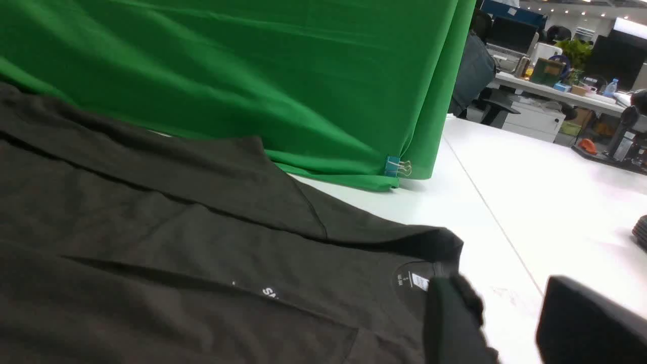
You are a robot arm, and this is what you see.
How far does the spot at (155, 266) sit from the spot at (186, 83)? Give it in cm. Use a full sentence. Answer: Measured in 3D, the distance from the spot at (186, 83) to the spot at (155, 266) is 34.9 centimetres.
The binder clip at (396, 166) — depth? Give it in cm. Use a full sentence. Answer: Seen from the camera, the binder clip at (396, 166) lies at a depth of 69.1 centimetres.
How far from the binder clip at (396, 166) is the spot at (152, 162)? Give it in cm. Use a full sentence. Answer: Measured in 3D, the distance from the spot at (152, 162) to the binder clip at (396, 166) is 34.2 centimetres.
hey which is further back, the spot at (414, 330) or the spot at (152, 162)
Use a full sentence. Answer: In terms of distance to the camera, between the spot at (414, 330) and the spot at (152, 162) the larger belongs to the spot at (152, 162).
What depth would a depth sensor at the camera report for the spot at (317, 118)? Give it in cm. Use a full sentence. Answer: Seen from the camera, the spot at (317, 118) lies at a depth of 67.5 centimetres.
